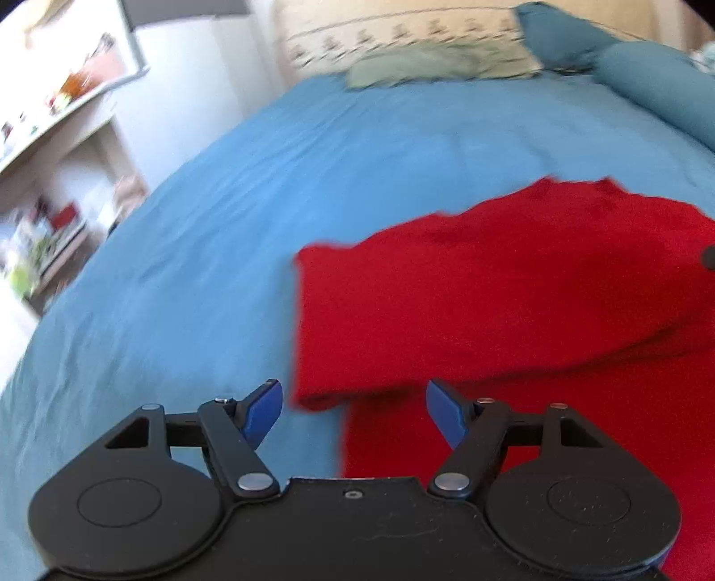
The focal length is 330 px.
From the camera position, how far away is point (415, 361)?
17.5cm

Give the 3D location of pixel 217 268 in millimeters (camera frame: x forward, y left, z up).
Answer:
(299, 138, 35)

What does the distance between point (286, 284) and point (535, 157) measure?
0.359 m

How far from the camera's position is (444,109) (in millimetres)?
563

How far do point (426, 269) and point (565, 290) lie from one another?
9.9 centimetres

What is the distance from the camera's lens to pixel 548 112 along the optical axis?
1.629ft

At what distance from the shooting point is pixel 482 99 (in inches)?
23.52

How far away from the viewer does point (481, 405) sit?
9.5 centimetres

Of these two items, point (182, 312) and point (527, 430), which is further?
point (182, 312)

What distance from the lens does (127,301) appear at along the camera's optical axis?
0.289 meters

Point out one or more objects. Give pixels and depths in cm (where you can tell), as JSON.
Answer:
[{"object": "blue bed", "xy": [312, 170], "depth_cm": 42.5}, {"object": "rolled blue duvet", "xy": [661, 90]}, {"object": "red knit garment", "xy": [513, 291], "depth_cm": 19.7}]

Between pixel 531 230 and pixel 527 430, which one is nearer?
pixel 527 430

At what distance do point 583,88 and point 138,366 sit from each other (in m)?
1.166

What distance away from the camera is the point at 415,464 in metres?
0.143

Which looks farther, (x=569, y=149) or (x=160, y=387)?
(x=569, y=149)

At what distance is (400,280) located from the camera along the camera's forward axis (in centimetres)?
22.1

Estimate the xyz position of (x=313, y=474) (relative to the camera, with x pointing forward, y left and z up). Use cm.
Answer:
(15.5, 2.3, -8.9)

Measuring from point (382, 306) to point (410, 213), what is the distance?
0.137m
